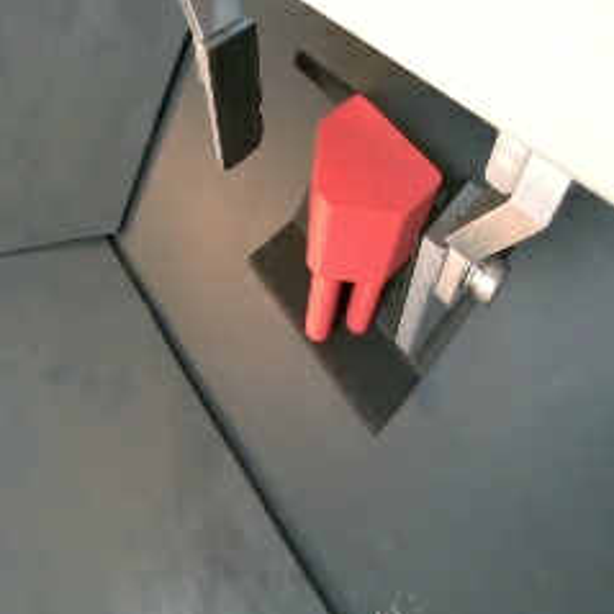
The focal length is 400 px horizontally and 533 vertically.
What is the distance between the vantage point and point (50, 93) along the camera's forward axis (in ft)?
1.094

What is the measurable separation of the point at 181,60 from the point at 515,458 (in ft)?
1.102

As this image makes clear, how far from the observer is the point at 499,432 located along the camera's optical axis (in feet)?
0.768

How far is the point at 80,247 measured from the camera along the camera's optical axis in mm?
397

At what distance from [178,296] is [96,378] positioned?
0.090 meters

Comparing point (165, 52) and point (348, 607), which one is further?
point (165, 52)

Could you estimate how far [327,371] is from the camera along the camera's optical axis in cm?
24.9

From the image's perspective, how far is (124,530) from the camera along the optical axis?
0.308 m

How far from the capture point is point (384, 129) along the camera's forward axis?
0.181m

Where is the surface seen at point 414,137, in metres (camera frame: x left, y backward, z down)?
(-0.066, -0.244, -0.078)

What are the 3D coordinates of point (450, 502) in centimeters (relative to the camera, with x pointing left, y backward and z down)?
(-9.0, -25.1, 9.1)

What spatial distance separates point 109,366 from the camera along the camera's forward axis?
0.354 m

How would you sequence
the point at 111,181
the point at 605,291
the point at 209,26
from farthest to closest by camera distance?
the point at 111,181 → the point at 605,291 → the point at 209,26

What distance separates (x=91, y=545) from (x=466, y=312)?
0.987 ft

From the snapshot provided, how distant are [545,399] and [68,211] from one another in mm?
408

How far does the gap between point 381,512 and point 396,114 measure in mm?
198

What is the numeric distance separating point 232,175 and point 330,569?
0.789 ft

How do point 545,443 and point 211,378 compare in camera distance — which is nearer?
point 545,443

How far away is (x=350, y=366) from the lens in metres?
0.247

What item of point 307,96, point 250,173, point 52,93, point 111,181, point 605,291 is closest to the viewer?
point 605,291

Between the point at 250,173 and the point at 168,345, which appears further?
the point at 168,345

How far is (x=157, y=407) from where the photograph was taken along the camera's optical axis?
0.343 metres

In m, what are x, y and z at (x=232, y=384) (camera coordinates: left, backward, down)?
(0.063, -0.337, 0.049)
